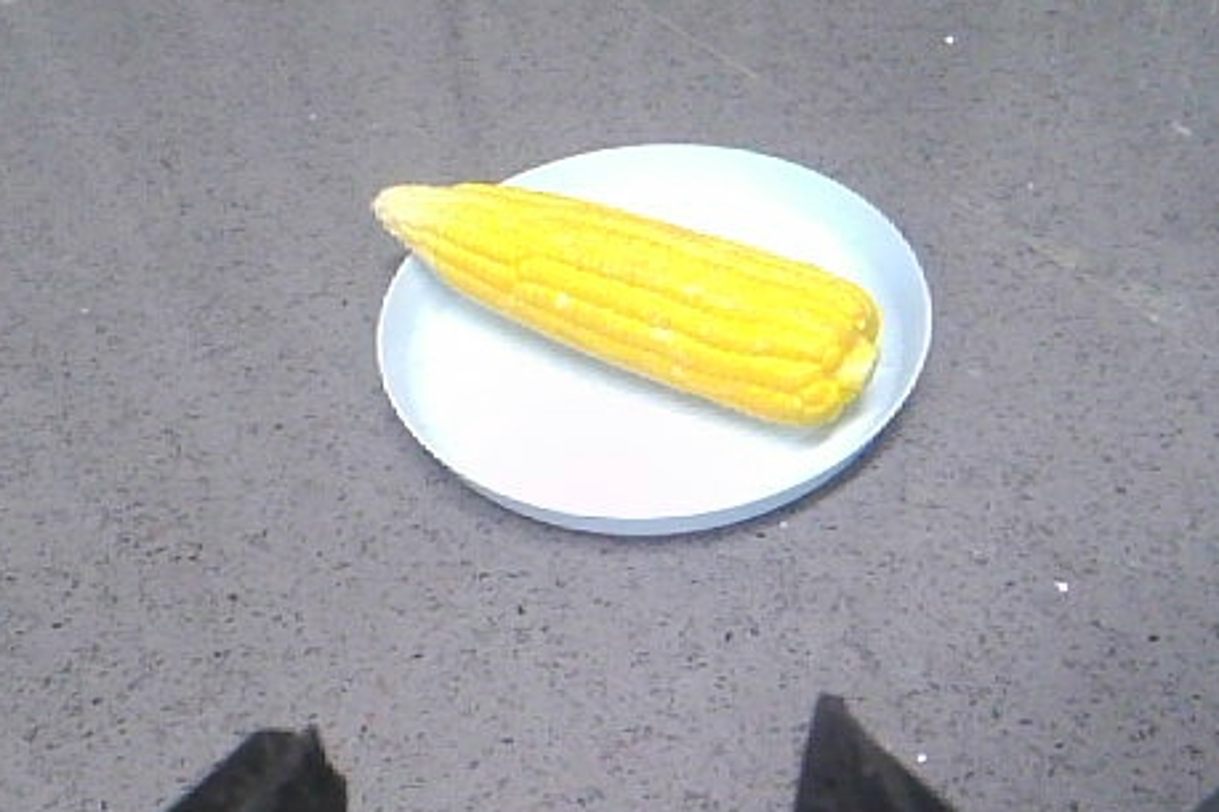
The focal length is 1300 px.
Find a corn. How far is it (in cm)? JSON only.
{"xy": [727, 320], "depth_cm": 39.5}
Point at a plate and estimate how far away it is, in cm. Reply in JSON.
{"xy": [584, 445], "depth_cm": 42.0}
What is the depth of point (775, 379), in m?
0.393
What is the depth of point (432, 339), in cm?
45.4
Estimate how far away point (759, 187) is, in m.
0.482
